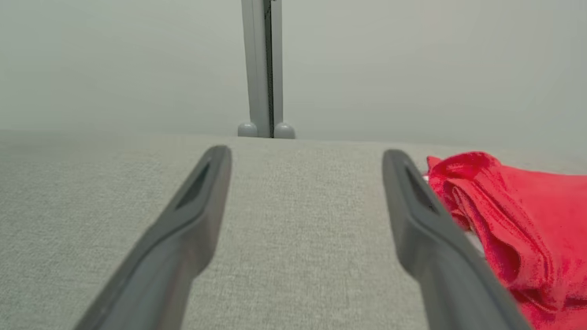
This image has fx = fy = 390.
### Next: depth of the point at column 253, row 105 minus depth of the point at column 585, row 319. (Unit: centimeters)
Approx. 50.2 centimetres.

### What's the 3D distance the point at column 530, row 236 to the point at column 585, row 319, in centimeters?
Approx. 5.5 centimetres.

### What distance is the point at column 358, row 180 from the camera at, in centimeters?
Approx. 35.8 centimetres.

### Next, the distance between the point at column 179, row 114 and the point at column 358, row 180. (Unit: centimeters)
Approx. 49.5 centimetres.

